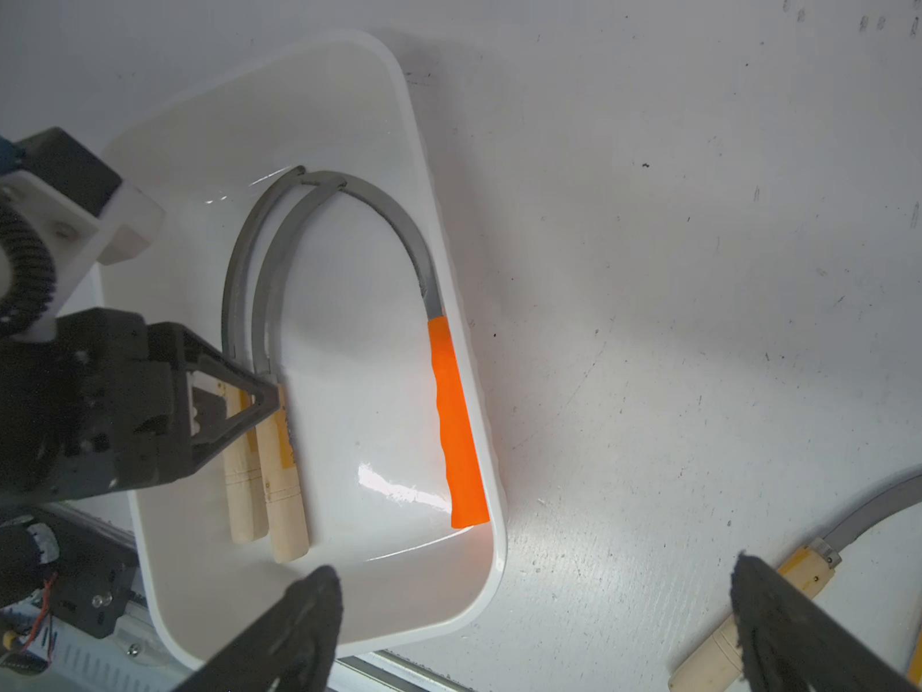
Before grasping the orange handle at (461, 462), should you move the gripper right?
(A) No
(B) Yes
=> A
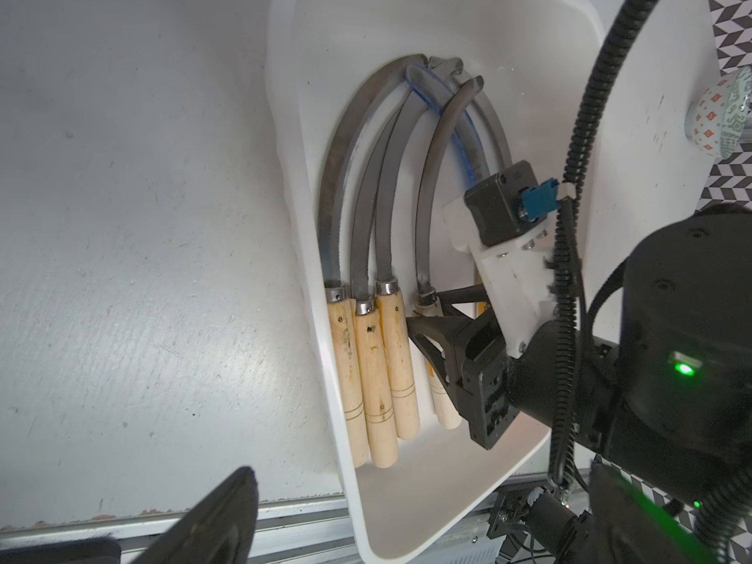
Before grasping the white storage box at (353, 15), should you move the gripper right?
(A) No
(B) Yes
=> A
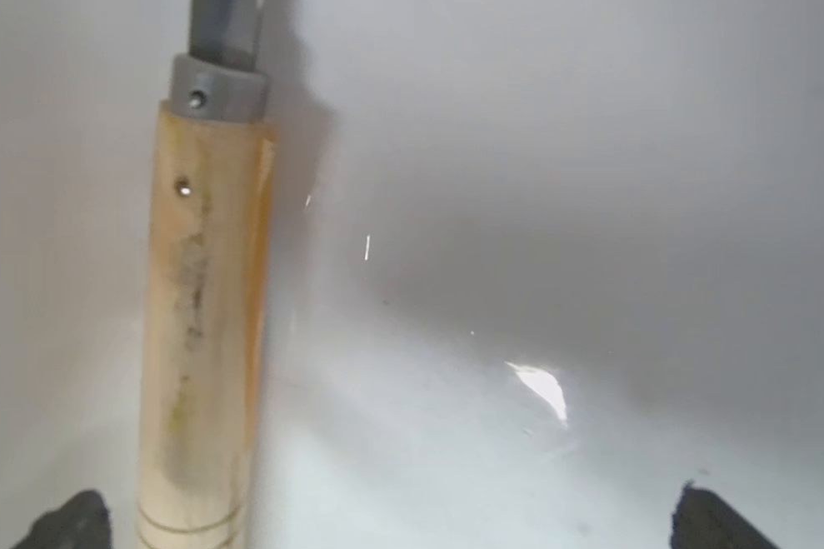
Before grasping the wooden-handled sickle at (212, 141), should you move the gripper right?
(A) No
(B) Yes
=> A
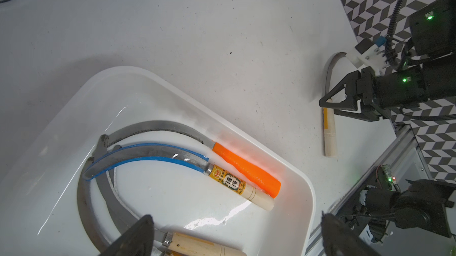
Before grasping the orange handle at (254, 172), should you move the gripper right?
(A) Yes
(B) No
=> A
